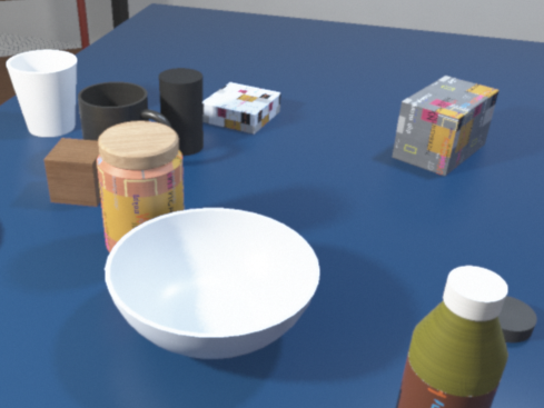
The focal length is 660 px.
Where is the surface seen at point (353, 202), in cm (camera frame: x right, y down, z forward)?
(8.5, -0.1, 69.8)

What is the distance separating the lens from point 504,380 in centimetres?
48.9

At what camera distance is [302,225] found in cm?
65.6

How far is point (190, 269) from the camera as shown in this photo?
1.840 feet

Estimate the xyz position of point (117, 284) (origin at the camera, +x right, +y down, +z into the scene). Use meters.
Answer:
(-0.119, 0.061, 0.495)

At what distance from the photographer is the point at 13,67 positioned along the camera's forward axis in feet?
2.568

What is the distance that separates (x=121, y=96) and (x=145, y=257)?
278 mm

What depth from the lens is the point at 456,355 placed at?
0.352 meters

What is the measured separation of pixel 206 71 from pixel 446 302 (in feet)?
2.394

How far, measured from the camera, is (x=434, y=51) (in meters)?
1.132

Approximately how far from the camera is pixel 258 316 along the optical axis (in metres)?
0.528

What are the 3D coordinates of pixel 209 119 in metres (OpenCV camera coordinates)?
(-0.080, -0.108, 0.846)

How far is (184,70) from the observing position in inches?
29.93

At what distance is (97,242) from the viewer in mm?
612
